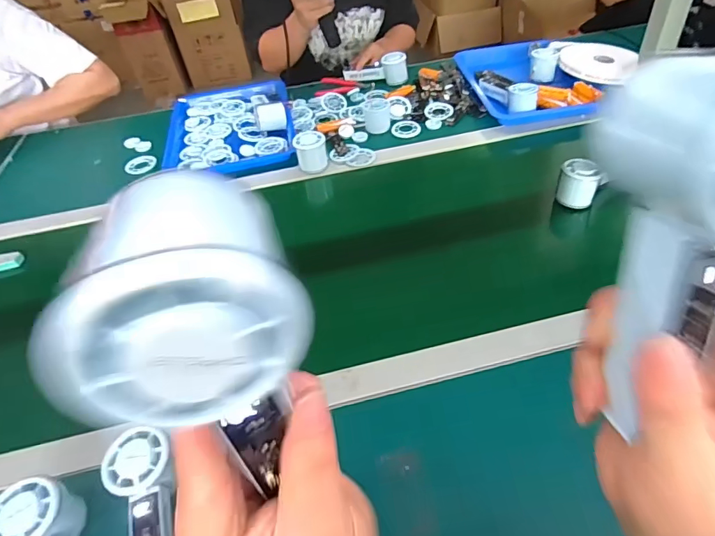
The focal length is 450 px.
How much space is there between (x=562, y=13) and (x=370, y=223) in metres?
1.83

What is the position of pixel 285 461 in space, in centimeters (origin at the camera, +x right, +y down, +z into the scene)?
(-2.6, 7.0, 17.2)

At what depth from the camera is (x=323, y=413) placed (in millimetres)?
174

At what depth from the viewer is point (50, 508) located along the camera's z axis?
1.369 feet

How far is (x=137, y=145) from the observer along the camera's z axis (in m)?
0.95

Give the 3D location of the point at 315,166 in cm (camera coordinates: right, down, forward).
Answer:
(-7.5, -18.4, 80.5)

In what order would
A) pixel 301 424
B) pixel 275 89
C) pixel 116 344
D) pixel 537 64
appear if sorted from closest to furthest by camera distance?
pixel 116 344 < pixel 301 424 < pixel 537 64 < pixel 275 89

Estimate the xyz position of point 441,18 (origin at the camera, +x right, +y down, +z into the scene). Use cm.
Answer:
(50.4, -148.8, 254.2)

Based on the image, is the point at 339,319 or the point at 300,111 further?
the point at 300,111

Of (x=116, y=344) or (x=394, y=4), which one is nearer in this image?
(x=116, y=344)

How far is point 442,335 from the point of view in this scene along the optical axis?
59.8 centimetres

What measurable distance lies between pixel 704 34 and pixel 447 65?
22.06 inches

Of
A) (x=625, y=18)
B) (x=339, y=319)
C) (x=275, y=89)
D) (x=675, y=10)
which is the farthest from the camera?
(x=625, y=18)

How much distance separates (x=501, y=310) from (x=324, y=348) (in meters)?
0.23

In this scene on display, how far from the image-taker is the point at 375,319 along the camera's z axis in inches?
24.06

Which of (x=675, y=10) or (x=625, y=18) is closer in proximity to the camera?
(x=675, y=10)

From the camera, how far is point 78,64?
1.04m

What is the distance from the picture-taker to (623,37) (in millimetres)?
1038

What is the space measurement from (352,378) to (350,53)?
0.96 m

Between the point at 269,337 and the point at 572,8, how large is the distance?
8.729ft

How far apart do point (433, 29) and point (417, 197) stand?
73.55 inches

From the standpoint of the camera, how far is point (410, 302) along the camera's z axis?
606 millimetres

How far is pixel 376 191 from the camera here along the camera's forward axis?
3.805ft
